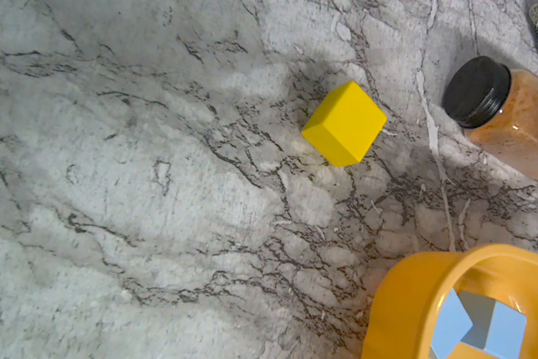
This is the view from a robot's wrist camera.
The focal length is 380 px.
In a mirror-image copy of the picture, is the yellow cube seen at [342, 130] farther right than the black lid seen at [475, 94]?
yes

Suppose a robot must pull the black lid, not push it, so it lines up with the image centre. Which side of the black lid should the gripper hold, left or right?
left

